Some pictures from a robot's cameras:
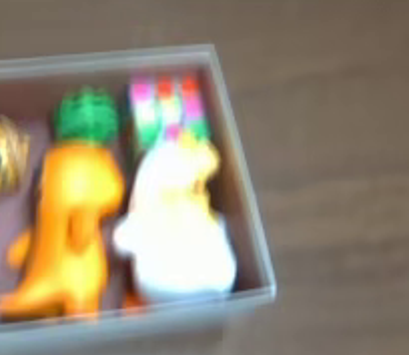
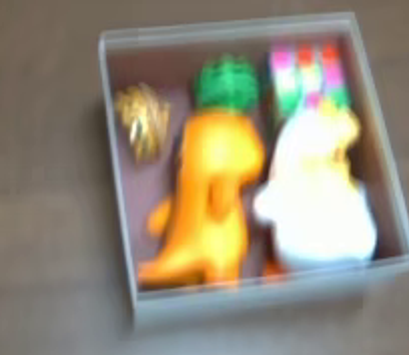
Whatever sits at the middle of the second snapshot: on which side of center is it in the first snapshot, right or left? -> left
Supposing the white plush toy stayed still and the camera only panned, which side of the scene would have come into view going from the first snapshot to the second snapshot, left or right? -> left
